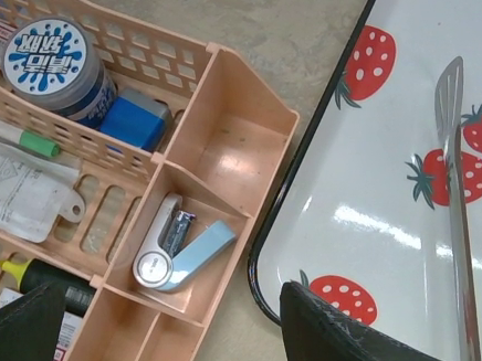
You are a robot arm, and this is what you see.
Along the gripper's pointing direction, how far is the fingertip plane from the desk organizer at pixel column 219, row 160? (in cm) Answer: 18.4
Need depth of the blue-and-white tin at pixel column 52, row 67 from the camera. (in cm) Answer: 29.1
In this wrist-cam shot, is the blue-and-white tin on the left or the right side of the fingers? Answer: left
What's the lateral misalignment of the desk organizer at pixel column 219, row 160 relative to the jaws? (in cm) Use signs: + is left. Answer: -2.9
